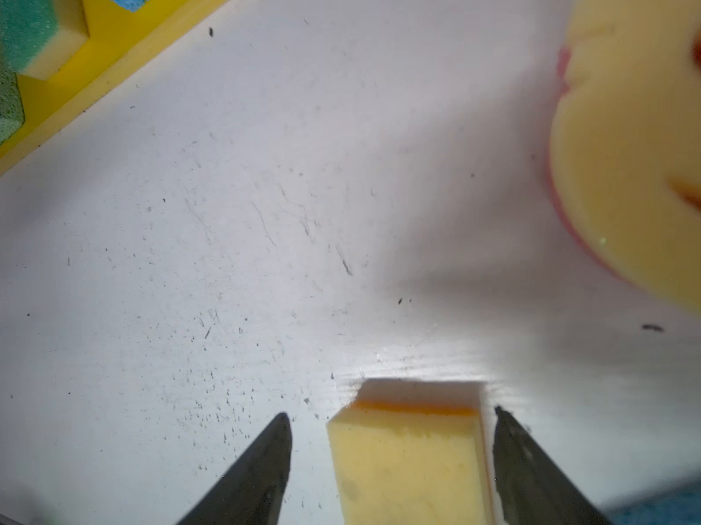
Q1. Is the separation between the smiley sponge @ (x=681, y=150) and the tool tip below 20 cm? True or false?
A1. true

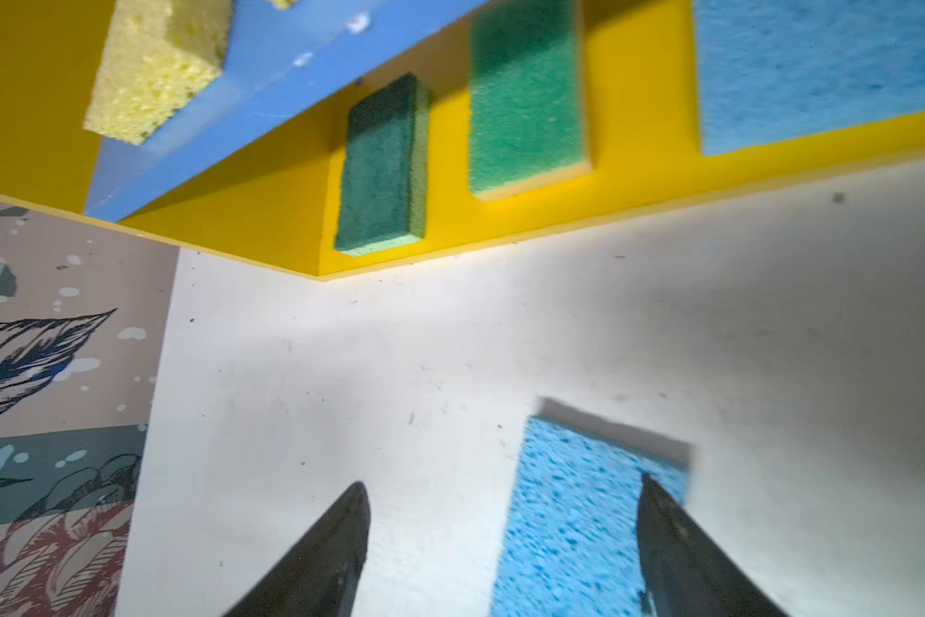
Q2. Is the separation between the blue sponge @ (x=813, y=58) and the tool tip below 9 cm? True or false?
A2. false

